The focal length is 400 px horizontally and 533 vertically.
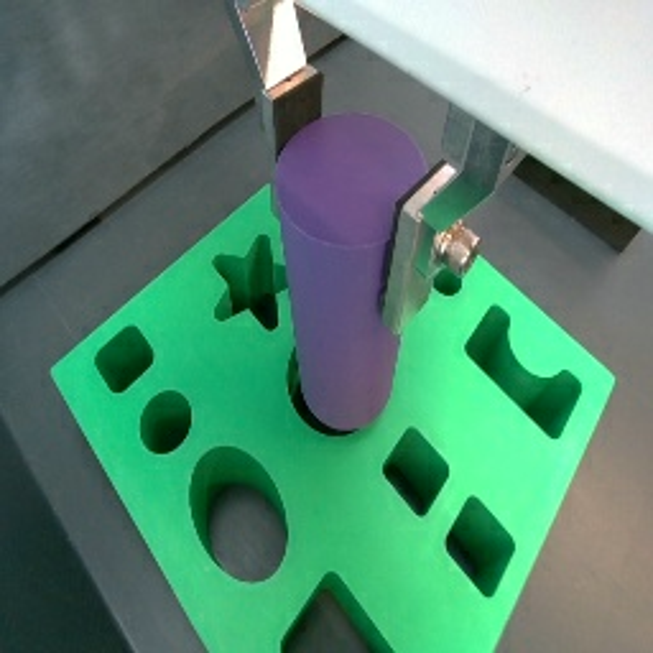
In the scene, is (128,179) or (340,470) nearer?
(340,470)

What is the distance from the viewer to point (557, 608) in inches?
8.90

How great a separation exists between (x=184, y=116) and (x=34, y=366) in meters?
0.197

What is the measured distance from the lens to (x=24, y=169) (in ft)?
0.959

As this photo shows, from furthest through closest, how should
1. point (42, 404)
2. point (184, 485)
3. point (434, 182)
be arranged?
1. point (42, 404)
2. point (184, 485)
3. point (434, 182)

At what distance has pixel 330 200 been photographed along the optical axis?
0.429 feet

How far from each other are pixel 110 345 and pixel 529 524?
23.5 cm

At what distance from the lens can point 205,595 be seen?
0.578 feet

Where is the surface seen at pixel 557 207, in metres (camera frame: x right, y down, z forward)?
(0.217, -0.083, 0.361)

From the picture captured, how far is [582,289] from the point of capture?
32.3cm

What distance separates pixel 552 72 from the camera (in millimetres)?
62

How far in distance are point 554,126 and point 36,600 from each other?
9.19 inches

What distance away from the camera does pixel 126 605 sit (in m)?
0.216

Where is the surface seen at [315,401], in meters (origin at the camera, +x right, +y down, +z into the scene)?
(-0.002, 0.027, 0.198)

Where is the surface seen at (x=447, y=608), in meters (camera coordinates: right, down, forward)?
(0.058, 0.095, 0.179)

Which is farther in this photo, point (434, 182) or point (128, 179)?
point (128, 179)

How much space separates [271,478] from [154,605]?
0.089 m

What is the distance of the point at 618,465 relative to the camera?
263 millimetres

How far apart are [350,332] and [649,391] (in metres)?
0.267

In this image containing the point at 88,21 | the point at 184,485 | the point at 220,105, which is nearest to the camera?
the point at 184,485

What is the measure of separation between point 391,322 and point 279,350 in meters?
0.103

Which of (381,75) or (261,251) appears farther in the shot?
(381,75)

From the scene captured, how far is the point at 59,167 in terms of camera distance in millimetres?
305
